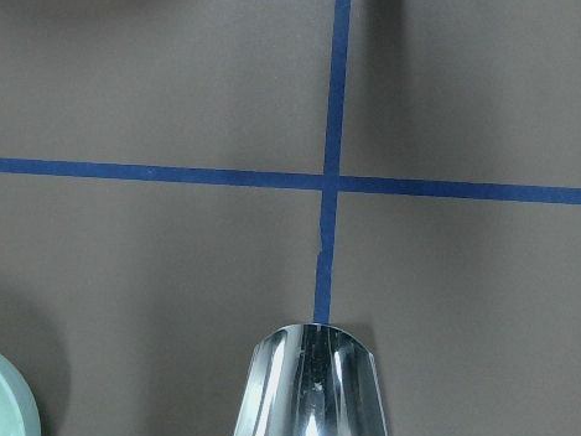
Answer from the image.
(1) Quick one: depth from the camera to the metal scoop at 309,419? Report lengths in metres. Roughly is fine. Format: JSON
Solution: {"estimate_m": 0.33}
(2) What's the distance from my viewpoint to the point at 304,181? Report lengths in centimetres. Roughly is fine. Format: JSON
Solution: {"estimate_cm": 37}
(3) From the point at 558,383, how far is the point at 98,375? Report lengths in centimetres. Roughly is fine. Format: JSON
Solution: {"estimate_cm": 29}
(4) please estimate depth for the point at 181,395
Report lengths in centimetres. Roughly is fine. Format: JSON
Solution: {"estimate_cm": 36}
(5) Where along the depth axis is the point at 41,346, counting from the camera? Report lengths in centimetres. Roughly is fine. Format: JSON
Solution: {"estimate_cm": 37}
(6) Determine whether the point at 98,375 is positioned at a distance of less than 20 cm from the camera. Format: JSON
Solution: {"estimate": false}
